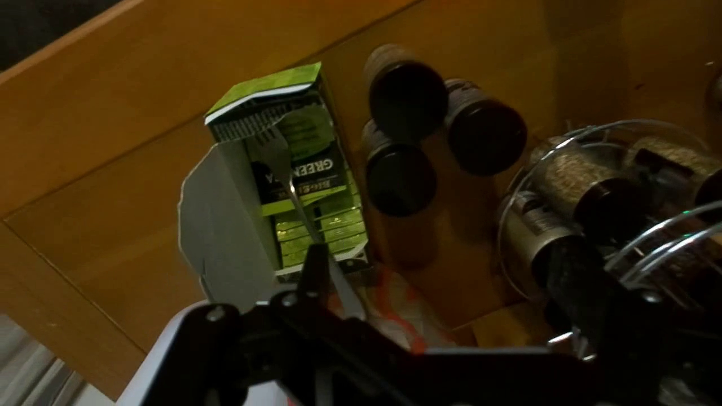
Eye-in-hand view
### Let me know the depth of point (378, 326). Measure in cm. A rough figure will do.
30 cm

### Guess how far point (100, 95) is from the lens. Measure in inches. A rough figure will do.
12 in

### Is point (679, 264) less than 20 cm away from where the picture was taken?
no

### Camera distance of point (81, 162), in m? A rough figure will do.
0.32 m

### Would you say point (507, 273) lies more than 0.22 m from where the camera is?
yes

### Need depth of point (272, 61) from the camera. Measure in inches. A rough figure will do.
12 in

